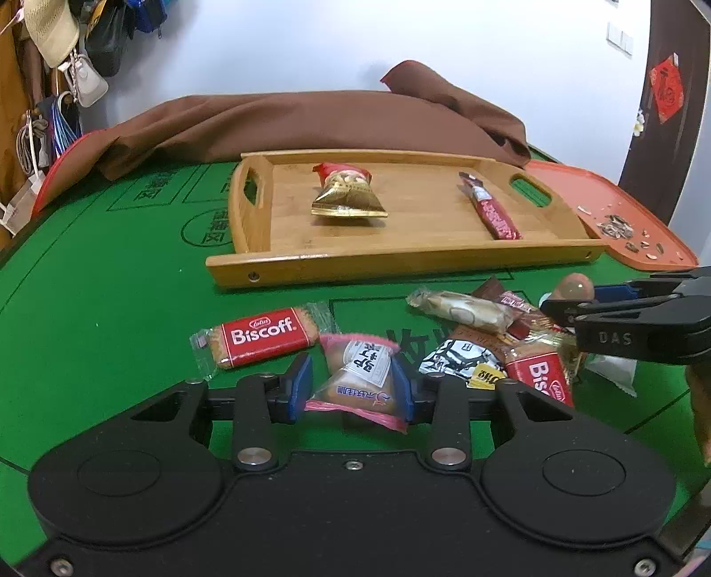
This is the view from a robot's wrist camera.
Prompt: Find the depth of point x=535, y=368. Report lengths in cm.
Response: 15.7 centimeters

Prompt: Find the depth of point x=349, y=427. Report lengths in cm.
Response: 15.2 centimeters

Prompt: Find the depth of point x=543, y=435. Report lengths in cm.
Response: 6.1 centimeters

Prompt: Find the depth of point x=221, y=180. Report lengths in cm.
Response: 39.0 centimeters

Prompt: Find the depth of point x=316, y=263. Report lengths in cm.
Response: 22.0 centimeters

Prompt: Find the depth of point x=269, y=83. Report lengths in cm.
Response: 82.6 centimeters

